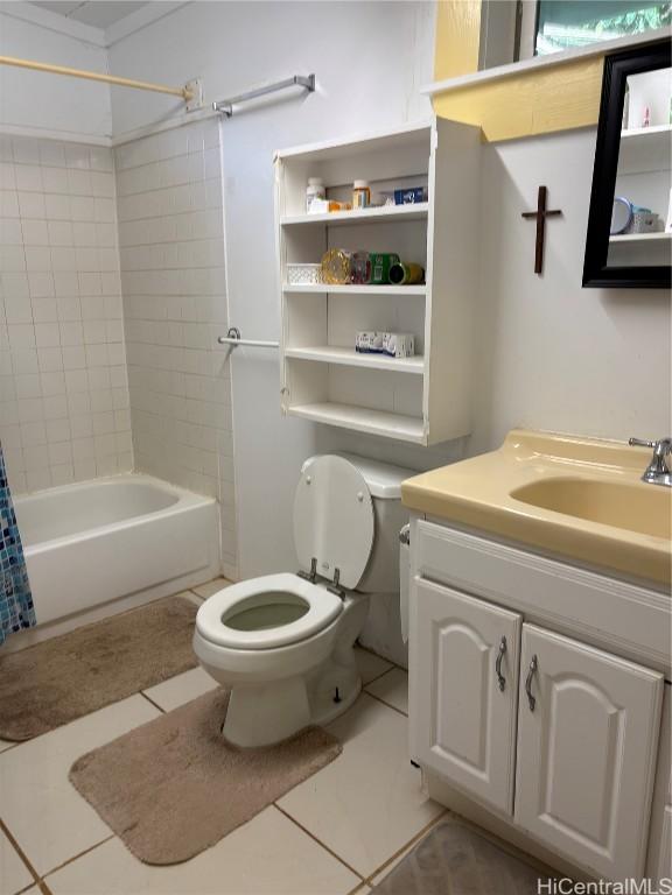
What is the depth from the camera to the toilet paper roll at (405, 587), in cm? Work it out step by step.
Edges: (404, 543), (404, 643)
Real span across the view ≈ 27.7 cm
Span in pixels = 643 − 543 = 100 px
Focal length ≈ 660 px
Distance from the camera = focal length × real span / span in pixels = 660 × 27.7 / 100 = 182.8 cm
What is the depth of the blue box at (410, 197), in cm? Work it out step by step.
Edges: (393, 198), (427, 194)
Real span across the view ≈ 9.4 cm
Span in pixels = √((427 − 393)² + (198 − 194)²) = 34 px
Distance from the camera = focal length × real span / span in pixels = 660 × 9.4 / 34 = 182.5 cm
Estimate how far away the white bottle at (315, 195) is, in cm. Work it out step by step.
Edges: (316, 177), (316, 212)
Real span across the view ≈ 11.1 cm
Span in pixels = 212 − 177 = 35 px
Distance from the camera = focal length × real span / span in pixels = 660 × 11.1 / 35 = 209.3 cm
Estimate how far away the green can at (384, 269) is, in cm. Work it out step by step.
Edges: (367, 274), (403, 273)
Real span across the view ≈ 10.4 cm
Span in pixels = √((403 − 367)² + (274 − 273)²) = 36 px
Distance from the camera = focal length × real span / span in pixels = 660 × 10.4 / 36 = 190.7 cm
